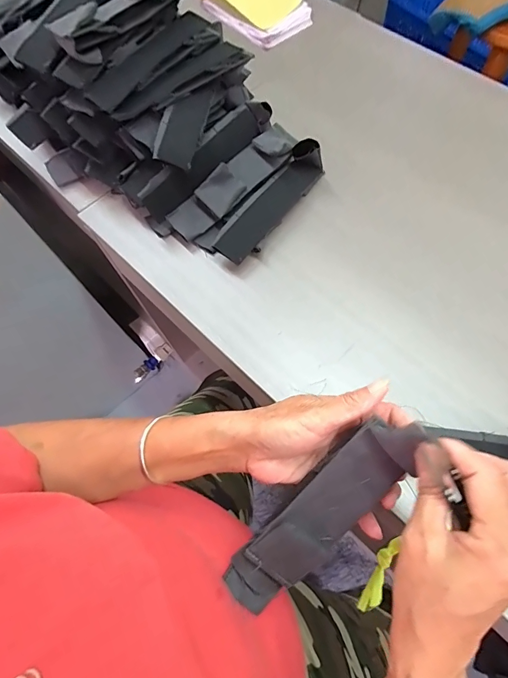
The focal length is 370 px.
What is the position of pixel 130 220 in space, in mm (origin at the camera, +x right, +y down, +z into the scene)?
(-168, -160, 523)

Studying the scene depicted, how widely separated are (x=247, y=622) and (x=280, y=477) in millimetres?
113

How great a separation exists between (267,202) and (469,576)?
1.445 ft

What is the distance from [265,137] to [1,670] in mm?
536

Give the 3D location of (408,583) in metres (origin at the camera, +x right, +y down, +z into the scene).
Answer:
(0.087, 0.137, 0.196)

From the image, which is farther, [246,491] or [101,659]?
[246,491]

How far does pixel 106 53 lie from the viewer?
0.459 metres

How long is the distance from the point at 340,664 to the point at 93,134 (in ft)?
2.210

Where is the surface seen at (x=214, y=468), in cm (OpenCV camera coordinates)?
(-3.1, 10.5, 29.3)

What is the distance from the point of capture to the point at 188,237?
48.4cm

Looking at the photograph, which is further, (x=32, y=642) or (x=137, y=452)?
(x=137, y=452)

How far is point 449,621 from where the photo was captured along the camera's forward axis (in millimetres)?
180

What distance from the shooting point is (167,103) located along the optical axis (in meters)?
0.472

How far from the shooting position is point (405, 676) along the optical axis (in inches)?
7.39

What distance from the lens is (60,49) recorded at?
0.451m

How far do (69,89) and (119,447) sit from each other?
42.3 centimetres

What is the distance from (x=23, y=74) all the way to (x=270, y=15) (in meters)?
0.505

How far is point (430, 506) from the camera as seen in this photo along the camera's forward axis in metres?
0.205

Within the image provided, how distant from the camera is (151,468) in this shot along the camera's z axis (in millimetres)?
294

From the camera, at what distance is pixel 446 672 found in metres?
0.185

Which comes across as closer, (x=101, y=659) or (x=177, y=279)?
(x=101, y=659)

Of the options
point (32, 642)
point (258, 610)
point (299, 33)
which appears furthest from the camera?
point (299, 33)

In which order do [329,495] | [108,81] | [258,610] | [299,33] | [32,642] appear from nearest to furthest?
[32,642] < [329,495] < [258,610] < [108,81] < [299,33]
